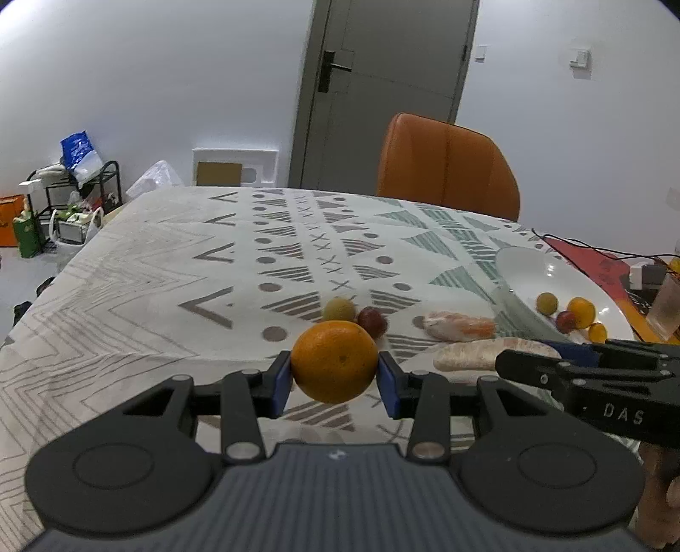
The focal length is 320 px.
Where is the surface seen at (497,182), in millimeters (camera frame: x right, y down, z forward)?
(461, -291, 793)

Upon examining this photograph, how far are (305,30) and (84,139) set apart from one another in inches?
51.33

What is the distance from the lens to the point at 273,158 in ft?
5.046

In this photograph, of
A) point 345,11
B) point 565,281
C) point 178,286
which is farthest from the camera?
point 345,11

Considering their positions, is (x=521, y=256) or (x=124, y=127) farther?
(x=124, y=127)

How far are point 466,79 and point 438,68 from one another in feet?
0.584

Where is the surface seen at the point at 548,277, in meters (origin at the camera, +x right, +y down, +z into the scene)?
(0.278, -0.007, 0.350)

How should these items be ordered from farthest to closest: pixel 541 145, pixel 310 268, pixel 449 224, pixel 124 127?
pixel 124 127 > pixel 541 145 > pixel 449 224 > pixel 310 268

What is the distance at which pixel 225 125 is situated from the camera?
1409 millimetres

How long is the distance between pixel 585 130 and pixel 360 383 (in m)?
1.206

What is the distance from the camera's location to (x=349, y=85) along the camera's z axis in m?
1.396

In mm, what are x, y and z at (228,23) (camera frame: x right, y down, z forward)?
(-535, -1282, 1094)

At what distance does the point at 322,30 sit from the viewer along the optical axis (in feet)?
3.936

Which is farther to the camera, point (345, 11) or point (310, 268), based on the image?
point (345, 11)

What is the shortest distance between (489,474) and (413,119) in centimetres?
82.1

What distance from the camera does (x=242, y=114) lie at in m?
1.397

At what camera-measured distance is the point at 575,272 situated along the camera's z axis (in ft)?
1.130

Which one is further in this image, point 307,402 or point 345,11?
point 345,11

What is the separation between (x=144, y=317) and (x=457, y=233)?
1.357 ft

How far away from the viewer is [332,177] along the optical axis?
1669 mm

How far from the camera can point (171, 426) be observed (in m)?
0.062

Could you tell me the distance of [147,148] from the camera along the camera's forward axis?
137.1cm

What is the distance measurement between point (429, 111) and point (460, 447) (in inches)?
70.09
